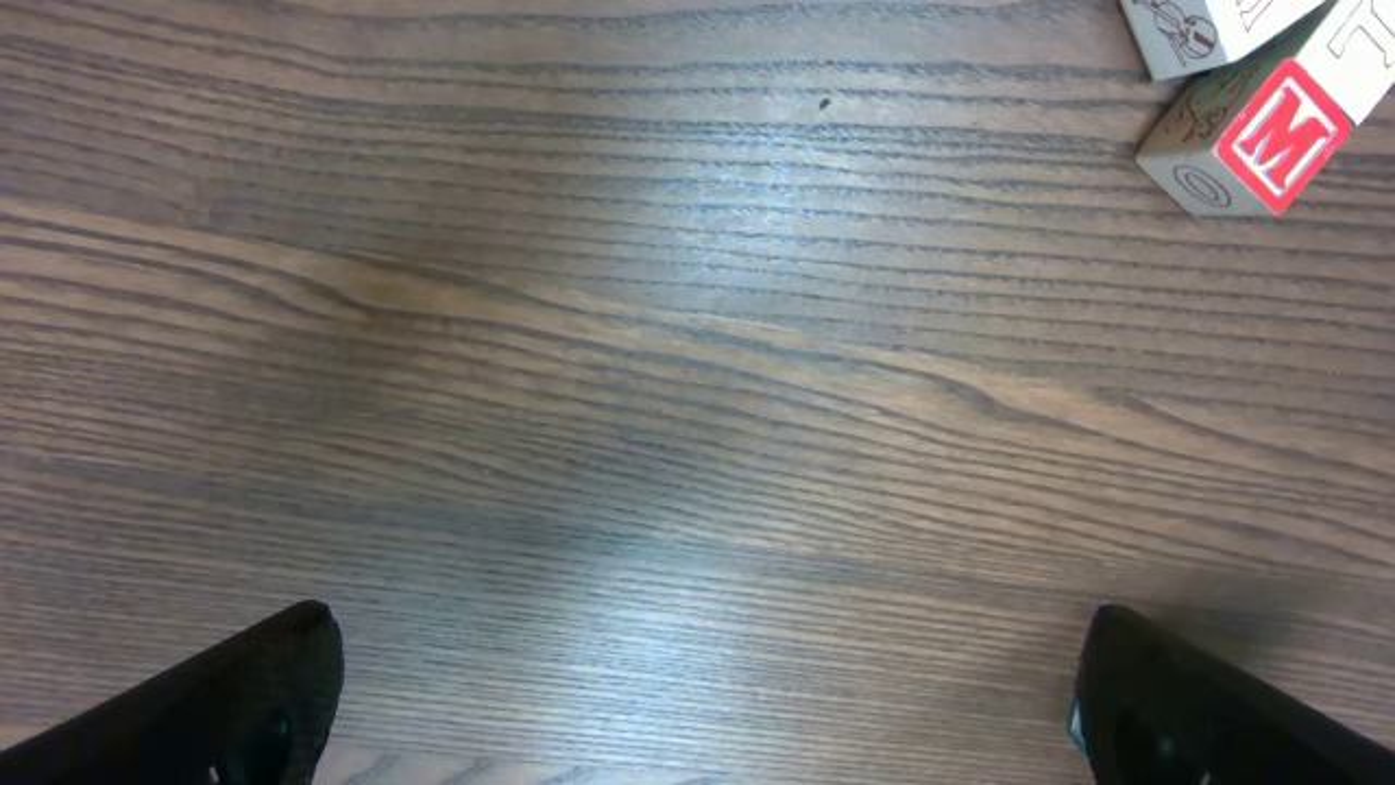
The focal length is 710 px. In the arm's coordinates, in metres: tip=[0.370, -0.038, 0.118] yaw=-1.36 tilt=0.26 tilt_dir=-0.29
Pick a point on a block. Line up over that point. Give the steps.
Block: at (1193, 33)
Going straight down, the gripper lands at: (644, 412)
Offset right in the picture ≈ 0.147 m
Offset up in the picture ≈ 0.107 m
Picture right, in the arm's axes = (cos(yaw), sin(yaw)) = (cos(-1.36), sin(-1.36)) = (0.209, -0.978)
Picture up, in the arm's axes = (-sin(yaw), cos(yaw)) = (0.978, 0.209)
Move = offset right × picture right + offset up × picture up = 0.147 × (0.209, -0.978) + 0.107 × (0.978, 0.209) = (0.135, -0.121) m
Target = tip + move = (0.370, -0.038) + (0.135, -0.121) = (0.505, -0.159) m
Length of the move = √(0.135² + (-0.121)²) = 0.181 m
Already lined up (within 0.02 m)? 0.181 ≥ 0.02, so no
